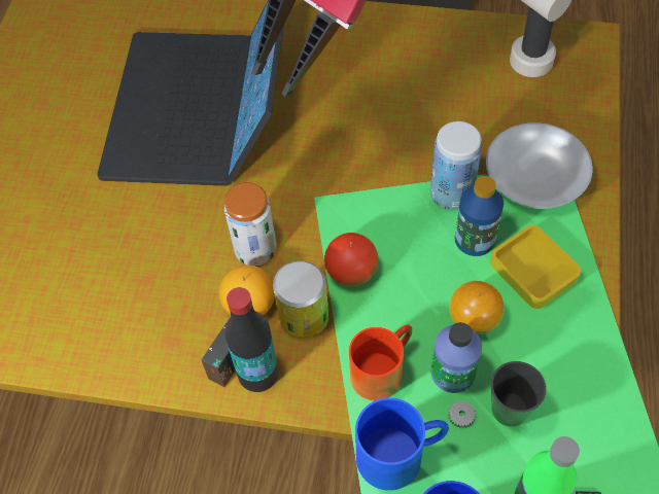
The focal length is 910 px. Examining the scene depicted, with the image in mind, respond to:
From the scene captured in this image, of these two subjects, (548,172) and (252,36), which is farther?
(252,36)

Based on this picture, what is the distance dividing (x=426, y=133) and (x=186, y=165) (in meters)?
0.405

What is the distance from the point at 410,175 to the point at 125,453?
1.042m

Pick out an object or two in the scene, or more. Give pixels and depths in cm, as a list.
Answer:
- jar (250, 223): 130.0 cm
- cup (516, 392): 127.0 cm
- bottle (455, 357): 120.0 cm

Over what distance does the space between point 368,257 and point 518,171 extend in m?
0.321

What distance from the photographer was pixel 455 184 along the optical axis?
1.377 meters

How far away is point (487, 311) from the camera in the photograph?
1274 millimetres

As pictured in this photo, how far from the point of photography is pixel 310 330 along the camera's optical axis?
1313 millimetres

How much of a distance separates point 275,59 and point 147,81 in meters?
0.330

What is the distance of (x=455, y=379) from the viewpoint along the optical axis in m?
1.240

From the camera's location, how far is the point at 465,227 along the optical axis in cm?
134.4

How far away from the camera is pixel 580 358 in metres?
1.303

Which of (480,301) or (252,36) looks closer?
(480,301)

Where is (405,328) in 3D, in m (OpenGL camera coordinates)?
(0.105, -0.114, -1.256)

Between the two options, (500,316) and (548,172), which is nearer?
(500,316)

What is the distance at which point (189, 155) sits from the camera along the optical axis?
1.506 metres

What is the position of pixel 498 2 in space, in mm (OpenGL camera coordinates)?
(522, 754, -2792)

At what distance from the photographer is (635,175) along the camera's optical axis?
243.9 cm
